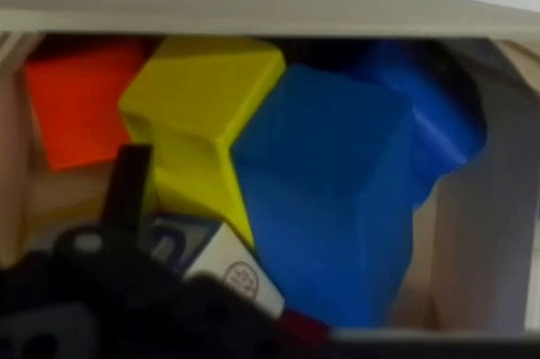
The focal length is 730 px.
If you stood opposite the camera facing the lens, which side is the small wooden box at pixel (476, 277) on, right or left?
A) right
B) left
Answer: B
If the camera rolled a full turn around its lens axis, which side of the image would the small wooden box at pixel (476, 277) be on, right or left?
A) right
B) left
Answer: A
